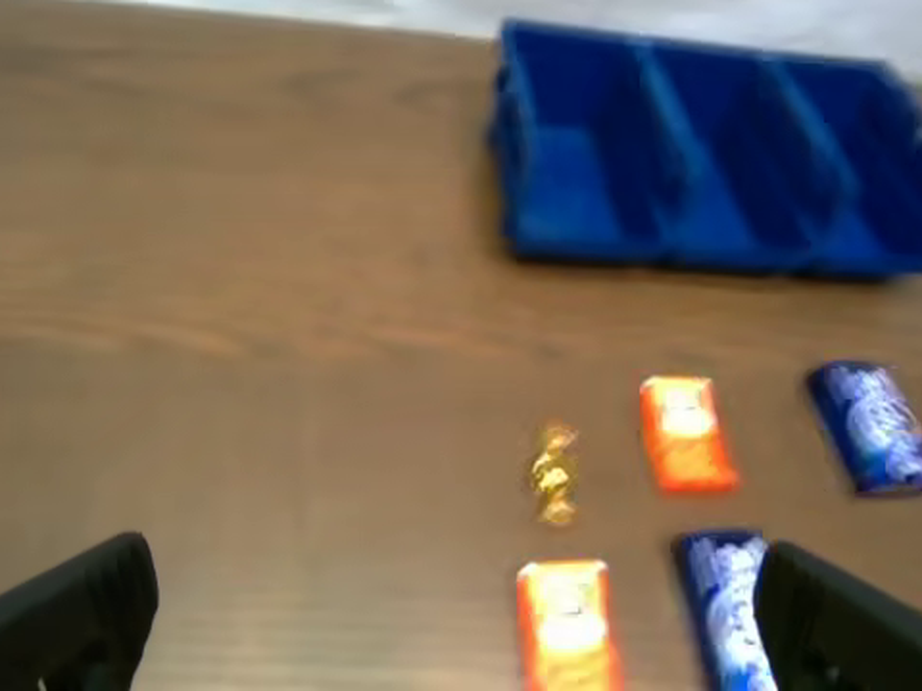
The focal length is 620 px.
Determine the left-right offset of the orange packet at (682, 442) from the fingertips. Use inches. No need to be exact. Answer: That's 5 inches right.
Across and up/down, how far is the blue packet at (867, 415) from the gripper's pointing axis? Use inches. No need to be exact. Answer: Shift 9 inches right and 4 inches down.
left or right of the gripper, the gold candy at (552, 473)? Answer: For the gold candy at (552, 473), it's right.
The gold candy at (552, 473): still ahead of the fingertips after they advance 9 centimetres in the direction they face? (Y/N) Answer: Y
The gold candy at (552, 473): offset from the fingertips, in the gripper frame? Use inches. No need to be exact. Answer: Go 2 inches right, 5 inches down and 7 inches forward.
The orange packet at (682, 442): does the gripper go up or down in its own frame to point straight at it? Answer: The gripper should go down.
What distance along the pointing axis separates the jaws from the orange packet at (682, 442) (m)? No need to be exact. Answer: Still 0.21 metres.
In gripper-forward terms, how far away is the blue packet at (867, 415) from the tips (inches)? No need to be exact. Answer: Something like 9 inches.
